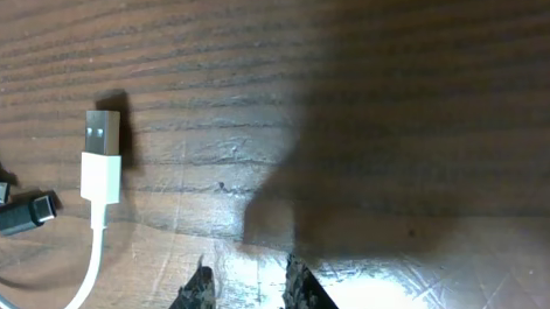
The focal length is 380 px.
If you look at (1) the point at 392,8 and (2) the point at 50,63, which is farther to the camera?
(2) the point at 50,63

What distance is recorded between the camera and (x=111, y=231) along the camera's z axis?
0.119 meters

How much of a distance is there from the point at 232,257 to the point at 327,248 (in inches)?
1.10

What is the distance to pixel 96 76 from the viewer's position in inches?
4.15

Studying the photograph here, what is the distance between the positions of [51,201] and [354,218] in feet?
0.327

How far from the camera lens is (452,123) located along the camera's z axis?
0.284 ft

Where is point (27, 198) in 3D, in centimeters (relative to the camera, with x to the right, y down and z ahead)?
(-8.7, 1.6, 12.5)

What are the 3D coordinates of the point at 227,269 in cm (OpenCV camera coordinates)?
(-1.4, 3.5, 11.2)

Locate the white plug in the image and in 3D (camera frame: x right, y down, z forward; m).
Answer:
(102, 161), at (-0.049, 0.002, 0.104)

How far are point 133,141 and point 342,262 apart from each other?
0.068m

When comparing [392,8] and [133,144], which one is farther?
[133,144]

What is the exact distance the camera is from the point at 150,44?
0.324ft

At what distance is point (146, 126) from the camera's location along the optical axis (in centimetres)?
10.6

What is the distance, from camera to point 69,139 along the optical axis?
0.373 ft

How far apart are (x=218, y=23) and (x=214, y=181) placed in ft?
0.136

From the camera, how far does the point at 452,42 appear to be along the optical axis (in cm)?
8.3

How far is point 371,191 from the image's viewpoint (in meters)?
0.095
